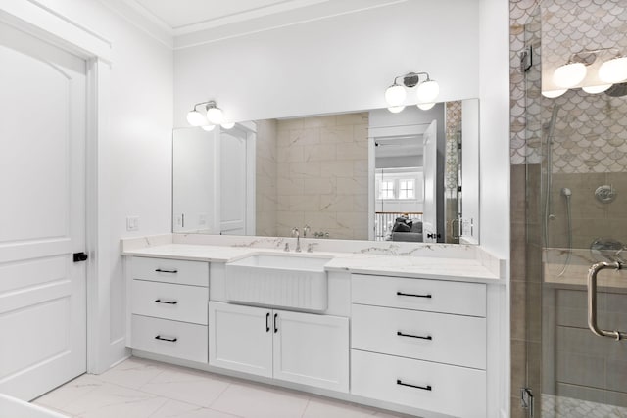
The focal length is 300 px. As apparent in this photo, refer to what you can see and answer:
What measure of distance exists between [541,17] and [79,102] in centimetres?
263

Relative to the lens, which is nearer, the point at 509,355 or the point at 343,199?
the point at 509,355

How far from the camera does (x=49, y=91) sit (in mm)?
1846

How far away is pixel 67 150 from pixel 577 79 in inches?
108

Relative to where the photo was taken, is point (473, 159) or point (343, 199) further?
point (343, 199)

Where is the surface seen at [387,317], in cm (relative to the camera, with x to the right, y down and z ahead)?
(41, 60, 164)

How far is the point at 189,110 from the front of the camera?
8.90 feet

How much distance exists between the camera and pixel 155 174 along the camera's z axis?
254 centimetres

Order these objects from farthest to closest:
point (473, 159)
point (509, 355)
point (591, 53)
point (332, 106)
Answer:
point (332, 106) → point (473, 159) → point (509, 355) → point (591, 53)

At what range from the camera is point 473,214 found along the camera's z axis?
193 cm

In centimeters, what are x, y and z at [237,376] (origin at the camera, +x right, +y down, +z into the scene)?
(-51, 112, 201)

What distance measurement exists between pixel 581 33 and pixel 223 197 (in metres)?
2.40

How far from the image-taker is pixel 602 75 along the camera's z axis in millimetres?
1112

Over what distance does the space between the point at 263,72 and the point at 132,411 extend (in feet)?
8.10

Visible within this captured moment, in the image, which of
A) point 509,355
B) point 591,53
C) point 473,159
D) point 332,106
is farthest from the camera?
point 332,106

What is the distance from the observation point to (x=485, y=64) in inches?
72.1

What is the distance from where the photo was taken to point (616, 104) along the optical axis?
109 cm

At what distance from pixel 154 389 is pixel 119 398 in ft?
0.61

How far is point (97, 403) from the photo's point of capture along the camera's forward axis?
1738mm

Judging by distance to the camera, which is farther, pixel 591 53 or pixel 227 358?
pixel 227 358

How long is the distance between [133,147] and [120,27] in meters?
0.87

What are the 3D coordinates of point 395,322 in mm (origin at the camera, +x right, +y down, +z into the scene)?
(445, 618, 1632)

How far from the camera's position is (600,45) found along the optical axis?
112 centimetres
